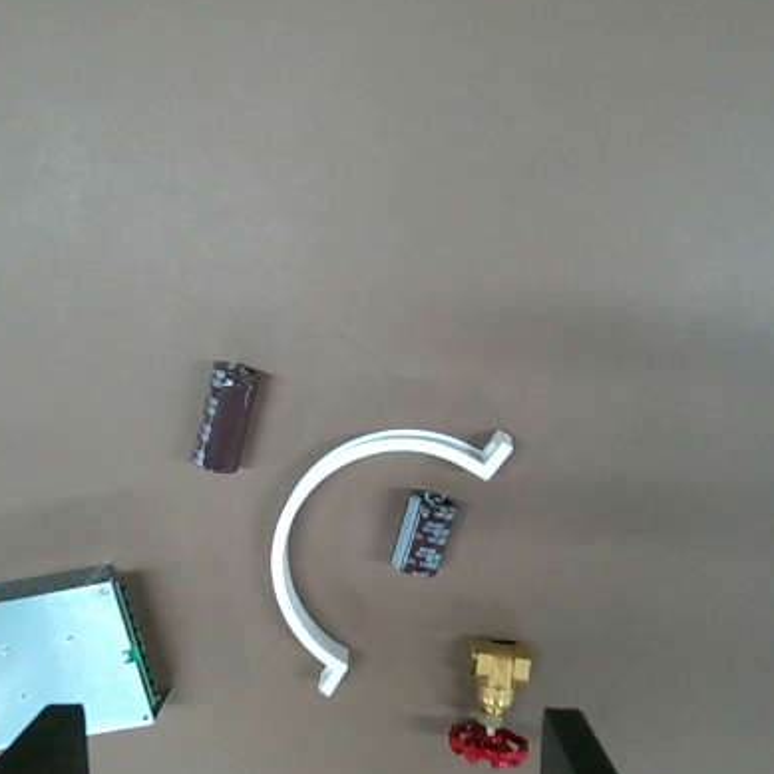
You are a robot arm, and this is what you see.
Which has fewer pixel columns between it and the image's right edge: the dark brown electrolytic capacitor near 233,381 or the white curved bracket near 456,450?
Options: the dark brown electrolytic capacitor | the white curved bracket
the white curved bracket
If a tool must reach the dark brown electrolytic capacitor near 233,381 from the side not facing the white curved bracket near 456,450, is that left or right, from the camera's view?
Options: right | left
left
